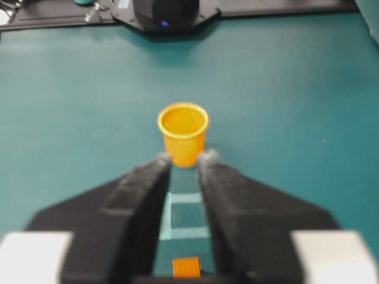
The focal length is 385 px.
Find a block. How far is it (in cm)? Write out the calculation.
Location: (186, 268)
Opposite edges: (173, 268), (200, 267)
Apparent size = √((200 − 173)² + (268 − 267)²) = 27 px
Real size ≈ 2.5 cm
Depth = focal length × real size / apparent size = 385 × 2.5 / 27 = 35.6 cm
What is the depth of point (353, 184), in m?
0.453
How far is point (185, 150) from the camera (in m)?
0.451
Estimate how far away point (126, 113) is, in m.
0.547
